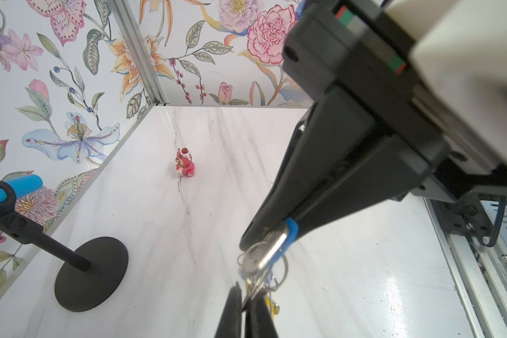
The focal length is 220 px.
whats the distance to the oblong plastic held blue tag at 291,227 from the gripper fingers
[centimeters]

Something like 4cm.

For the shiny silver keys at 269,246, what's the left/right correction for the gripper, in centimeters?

Roughly 1cm to the right.

